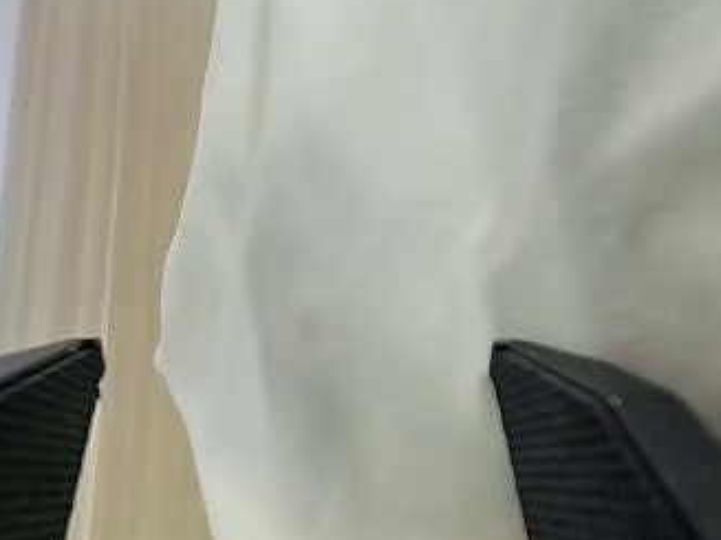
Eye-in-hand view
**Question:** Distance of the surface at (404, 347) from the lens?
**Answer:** 0.117m.

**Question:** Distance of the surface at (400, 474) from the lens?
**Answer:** 0.114m.

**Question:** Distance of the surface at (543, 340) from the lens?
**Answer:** 0.094m.

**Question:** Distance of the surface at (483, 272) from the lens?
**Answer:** 0.106m.

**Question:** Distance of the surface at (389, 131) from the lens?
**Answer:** 0.129m.

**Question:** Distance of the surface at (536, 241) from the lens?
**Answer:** 0.098m.

